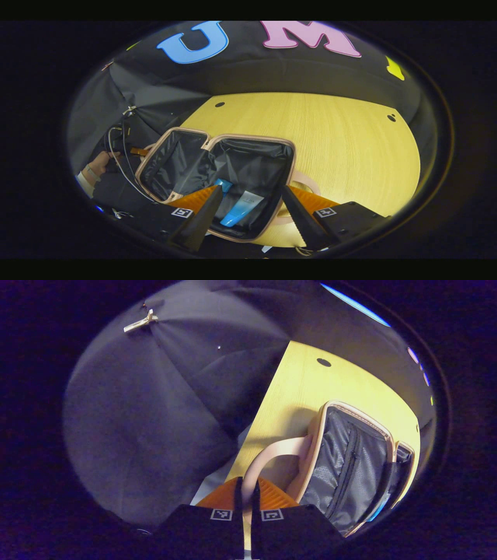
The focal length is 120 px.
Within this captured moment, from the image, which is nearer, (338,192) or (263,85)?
(338,192)

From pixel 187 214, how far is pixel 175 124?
733 mm

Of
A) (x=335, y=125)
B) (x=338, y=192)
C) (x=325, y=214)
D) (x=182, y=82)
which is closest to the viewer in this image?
(x=325, y=214)

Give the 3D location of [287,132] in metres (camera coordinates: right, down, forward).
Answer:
(0.123, -0.061, 0.361)

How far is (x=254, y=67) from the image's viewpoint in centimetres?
37.9

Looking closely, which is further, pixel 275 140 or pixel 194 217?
pixel 275 140

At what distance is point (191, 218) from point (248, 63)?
55.8 cm

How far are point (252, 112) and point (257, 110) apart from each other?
2.4cm

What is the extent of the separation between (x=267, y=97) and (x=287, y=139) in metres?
0.296

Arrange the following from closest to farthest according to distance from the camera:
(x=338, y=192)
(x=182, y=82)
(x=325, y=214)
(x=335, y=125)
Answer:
1. (x=325, y=214)
2. (x=338, y=192)
3. (x=335, y=125)
4. (x=182, y=82)

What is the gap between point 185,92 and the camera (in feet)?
1.577

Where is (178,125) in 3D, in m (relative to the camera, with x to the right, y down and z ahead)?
(-0.451, -0.175, 0.642)

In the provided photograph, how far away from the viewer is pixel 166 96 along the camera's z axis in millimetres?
433

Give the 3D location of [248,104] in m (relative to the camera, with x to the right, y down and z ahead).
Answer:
(0.000, -0.229, 0.500)

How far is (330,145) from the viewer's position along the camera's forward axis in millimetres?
290

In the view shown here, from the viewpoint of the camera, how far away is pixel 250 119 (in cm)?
43.7

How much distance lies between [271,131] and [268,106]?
0.167 metres

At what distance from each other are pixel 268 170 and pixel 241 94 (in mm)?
514

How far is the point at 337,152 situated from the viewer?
0.270 meters

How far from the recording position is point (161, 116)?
51.0 centimetres

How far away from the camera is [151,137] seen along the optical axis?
547 millimetres

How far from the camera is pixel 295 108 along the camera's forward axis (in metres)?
0.423

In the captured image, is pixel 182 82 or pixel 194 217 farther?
pixel 182 82
